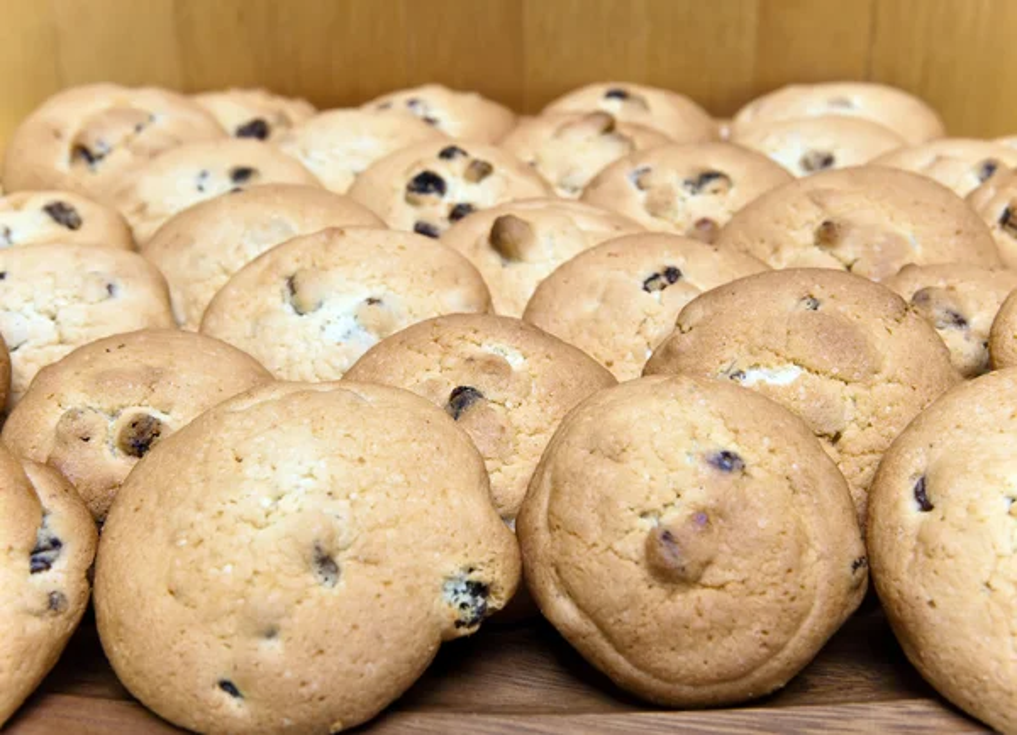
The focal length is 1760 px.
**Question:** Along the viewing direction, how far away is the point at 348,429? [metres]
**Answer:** 0.318 m.

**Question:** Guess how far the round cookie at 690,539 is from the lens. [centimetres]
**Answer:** 30.6 cm.

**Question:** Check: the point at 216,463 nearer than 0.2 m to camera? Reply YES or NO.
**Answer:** NO.

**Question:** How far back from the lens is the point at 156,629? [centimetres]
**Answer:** 30.6 cm.

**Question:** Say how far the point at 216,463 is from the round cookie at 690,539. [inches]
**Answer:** 3.4 in.

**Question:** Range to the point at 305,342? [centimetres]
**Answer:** 40.5 cm.

